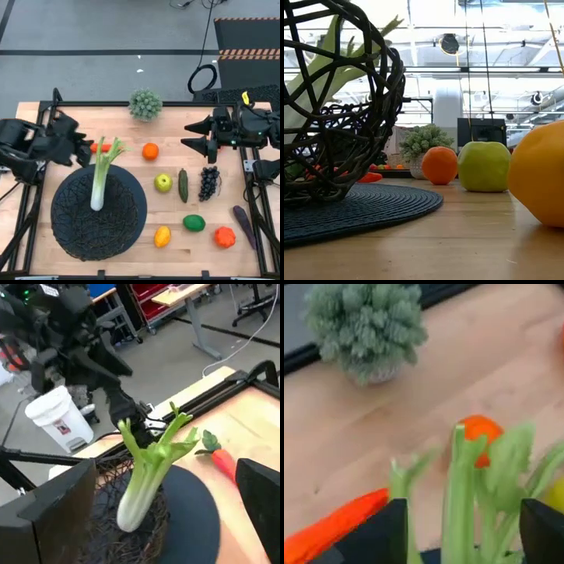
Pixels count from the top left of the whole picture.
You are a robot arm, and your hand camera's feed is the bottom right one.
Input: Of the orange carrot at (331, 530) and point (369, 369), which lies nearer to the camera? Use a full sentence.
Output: From the camera's viewpoint, the closer of the orange carrot at (331, 530) and point (369, 369) is the orange carrot at (331, 530).
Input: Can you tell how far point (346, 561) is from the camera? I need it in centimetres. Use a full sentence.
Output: The range from the camera to point (346, 561) is 6.5 cm.
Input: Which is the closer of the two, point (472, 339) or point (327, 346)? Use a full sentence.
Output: Weighing point (472, 339) against point (327, 346) for camera distance, the nearer is point (327, 346).
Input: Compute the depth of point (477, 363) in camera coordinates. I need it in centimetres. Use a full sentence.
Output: From where the picture was taken, point (477, 363) is about 57.5 cm away.
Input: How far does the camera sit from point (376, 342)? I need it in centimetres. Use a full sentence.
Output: From where the picture was taken, point (376, 342) is about 42.2 cm away.
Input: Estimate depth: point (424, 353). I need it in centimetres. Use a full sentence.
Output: The camera sees point (424, 353) at a depth of 56.9 cm.
